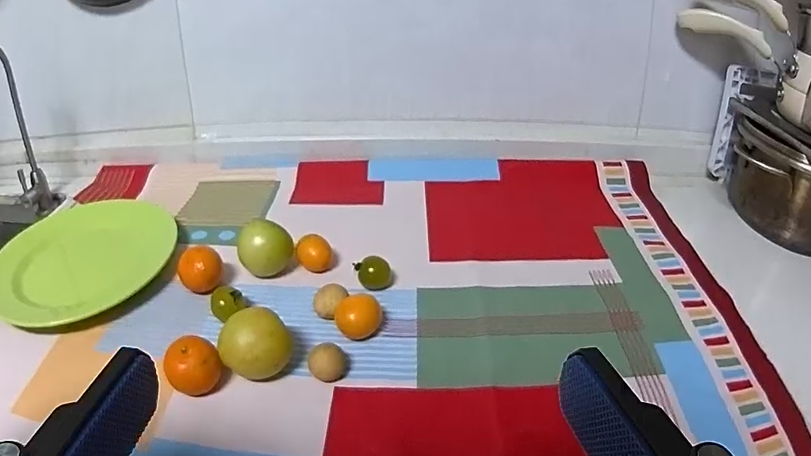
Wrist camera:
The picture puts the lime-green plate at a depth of 0.448 m.
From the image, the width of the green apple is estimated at 0.050 m.
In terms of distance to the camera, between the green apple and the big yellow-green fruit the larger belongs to the green apple.
